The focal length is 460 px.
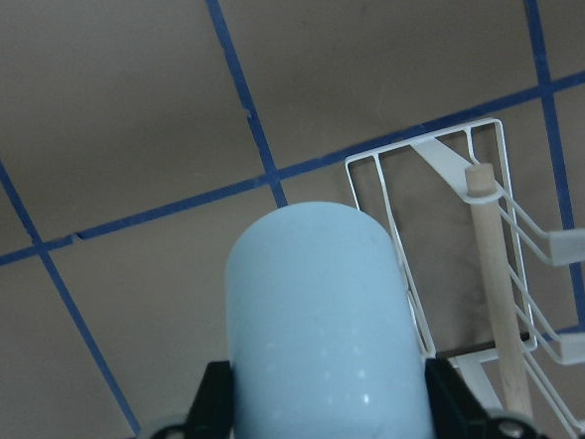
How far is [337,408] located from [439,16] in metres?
0.343

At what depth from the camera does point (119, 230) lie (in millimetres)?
440

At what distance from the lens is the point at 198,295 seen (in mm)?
457

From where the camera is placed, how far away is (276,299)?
13.7 cm

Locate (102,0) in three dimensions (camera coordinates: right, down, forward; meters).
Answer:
(-0.156, -0.180, 0.376)

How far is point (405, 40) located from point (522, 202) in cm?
17.5

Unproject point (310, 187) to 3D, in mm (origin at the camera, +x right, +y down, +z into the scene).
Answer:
(16, -29, 416)

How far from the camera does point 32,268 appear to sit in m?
0.458

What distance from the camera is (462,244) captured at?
1.388 ft

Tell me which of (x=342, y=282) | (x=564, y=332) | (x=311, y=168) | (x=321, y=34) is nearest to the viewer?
(x=342, y=282)

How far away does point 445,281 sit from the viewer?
0.435 m

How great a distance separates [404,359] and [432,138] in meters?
0.285

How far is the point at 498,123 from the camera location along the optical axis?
38.2 cm

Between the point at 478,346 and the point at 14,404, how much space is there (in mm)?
503

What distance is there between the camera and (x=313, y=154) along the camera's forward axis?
15.99 inches

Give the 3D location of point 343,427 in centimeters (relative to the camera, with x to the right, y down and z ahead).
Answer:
(1.2, 5.1, 11.3)

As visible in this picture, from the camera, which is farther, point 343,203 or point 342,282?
point 343,203

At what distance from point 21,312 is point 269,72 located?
351mm

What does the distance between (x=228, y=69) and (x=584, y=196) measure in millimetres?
327

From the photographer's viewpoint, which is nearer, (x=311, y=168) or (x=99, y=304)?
(x=311, y=168)

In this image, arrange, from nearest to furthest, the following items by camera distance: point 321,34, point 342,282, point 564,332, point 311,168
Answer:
point 342,282
point 321,34
point 311,168
point 564,332

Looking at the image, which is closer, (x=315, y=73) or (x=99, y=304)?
(x=315, y=73)

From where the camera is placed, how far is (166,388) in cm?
49.5
